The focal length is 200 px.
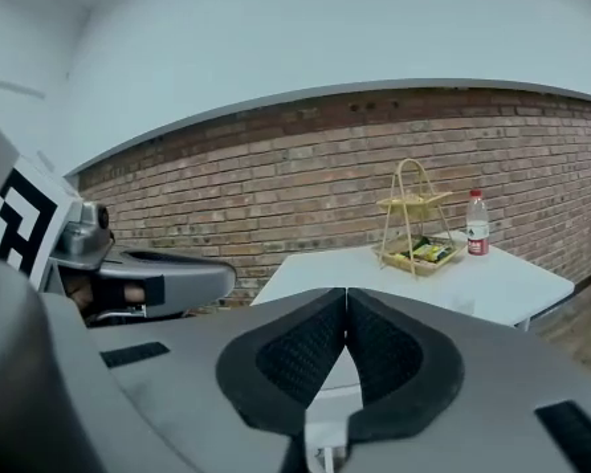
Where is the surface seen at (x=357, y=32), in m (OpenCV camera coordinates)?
(0.197, -0.793, 0.511)

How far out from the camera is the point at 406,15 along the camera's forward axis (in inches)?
16.71

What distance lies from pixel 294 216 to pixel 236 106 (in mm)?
538

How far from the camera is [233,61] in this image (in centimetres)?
67.0

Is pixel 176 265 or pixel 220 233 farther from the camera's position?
pixel 220 233

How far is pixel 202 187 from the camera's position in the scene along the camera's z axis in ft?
3.246

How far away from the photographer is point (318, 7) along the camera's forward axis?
0.512 m

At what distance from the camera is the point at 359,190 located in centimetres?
79.7

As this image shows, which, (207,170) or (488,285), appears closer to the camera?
(488,285)

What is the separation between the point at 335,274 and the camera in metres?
0.658

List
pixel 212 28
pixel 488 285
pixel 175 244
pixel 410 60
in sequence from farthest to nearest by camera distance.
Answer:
pixel 175 244
pixel 212 28
pixel 410 60
pixel 488 285

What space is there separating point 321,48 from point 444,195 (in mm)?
723

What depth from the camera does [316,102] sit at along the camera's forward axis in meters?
0.746

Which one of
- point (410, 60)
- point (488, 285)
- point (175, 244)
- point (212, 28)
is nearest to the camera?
point (488, 285)

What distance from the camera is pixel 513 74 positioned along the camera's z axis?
1.150 ft

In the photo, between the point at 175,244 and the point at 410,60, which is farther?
the point at 175,244

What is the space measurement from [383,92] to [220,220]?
97.1 centimetres

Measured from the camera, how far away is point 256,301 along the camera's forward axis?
59.3 cm

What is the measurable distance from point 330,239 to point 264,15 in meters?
1.066

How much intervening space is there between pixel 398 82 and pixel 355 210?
0.558m

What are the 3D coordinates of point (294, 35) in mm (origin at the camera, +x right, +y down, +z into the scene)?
(-54, -800, 577)

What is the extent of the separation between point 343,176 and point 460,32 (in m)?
0.857

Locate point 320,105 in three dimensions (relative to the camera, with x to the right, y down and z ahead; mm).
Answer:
(84, -561, 745)
